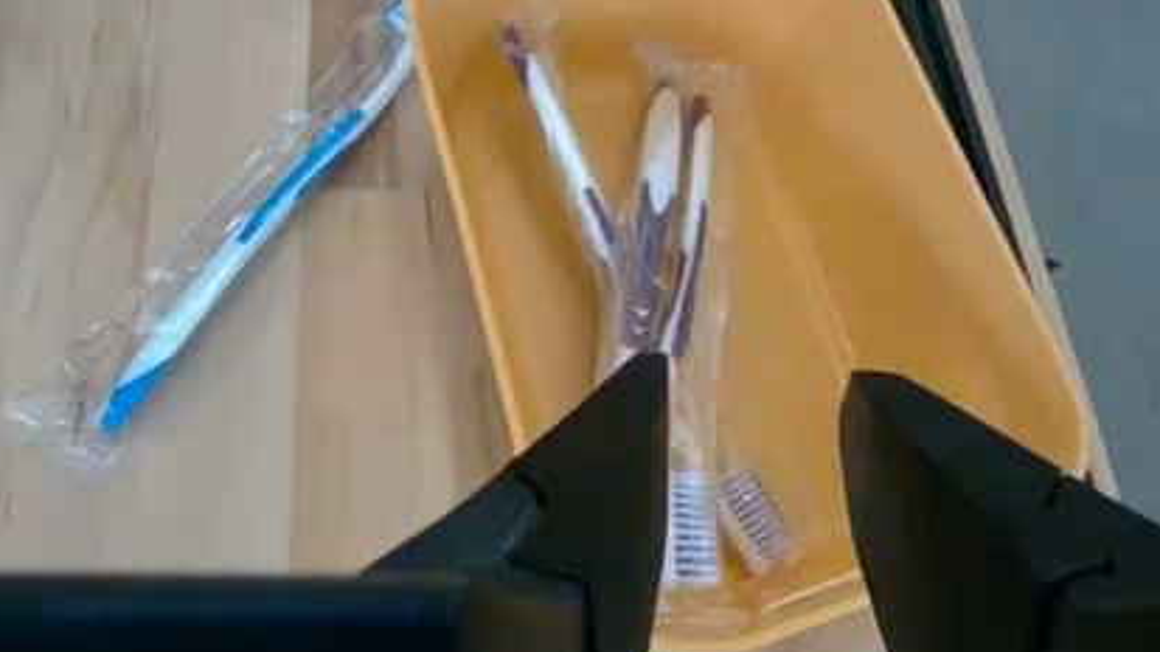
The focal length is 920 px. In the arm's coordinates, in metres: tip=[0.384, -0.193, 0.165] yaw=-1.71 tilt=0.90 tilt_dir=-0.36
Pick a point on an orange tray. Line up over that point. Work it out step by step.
Orange tray: pixel (897, 262)
Going straight down, the gripper lands at: (540, 590)
Gap right in the picture ≈ 0.100 m
Gap up in the picture ≈ 0.098 m
Picture right, in the arm's axes = (cos(yaw), sin(yaw)) = (cos(-1.71), sin(-1.71)) = (-0.139, -0.990)
Picture up, in the arm's axes = (-sin(yaw), cos(yaw)) = (0.990, -0.139)
Move = gap right × picture right + gap up × picture up = 0.100 × (-0.139, -0.990) + 0.098 × (0.990, -0.139) = (0.083, -0.113) m
Target = tip + move = (0.384, -0.193) + (0.083, -0.113) = (0.467, -0.306) m
Length of the move = √(0.083² + (-0.113)²) = 0.140 m
Lined up before moving (within 0.02 m)? 0.140 ≥ 0.02, so no
